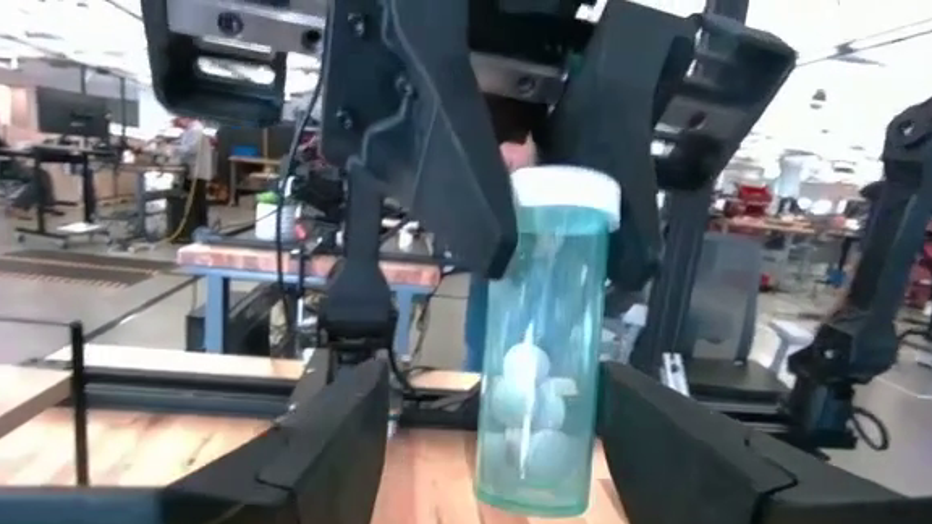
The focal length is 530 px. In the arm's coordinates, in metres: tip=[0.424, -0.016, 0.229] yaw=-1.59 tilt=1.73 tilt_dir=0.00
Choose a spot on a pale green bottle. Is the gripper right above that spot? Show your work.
Pale green bottle: at (541, 364)
Where the gripper would land: (503, 386)
Error right in the image ≈ 0.005 m
Error up in the image ≈ -0.009 m (measured in the arm's xy plane; from this camera angle, the point appears above the landing spot)
Image right, in the arm's axes = (cos(yaw), sin(yaw)) = (cos(-1.59), sin(-1.59)) = (-0.019, -1.000)
Image up, in the arm's axes = (-sin(yaw), cos(yaw)) = (1.000, -0.019)
Move = error right × image right + error up × image up = 0.005 × (-0.019, -1.000) + (-0.009) × (1.000, -0.019) = (-0.009, -0.005) m
Goal = tip + move = (0.424, -0.016) + (-0.009, -0.005) = (0.415, -0.021) m
Length of the move = √((-0.009)² + (-0.005)²) = 0.010 m
Lined up (within 0.02 m)? 0.010 < 0.02, so yes
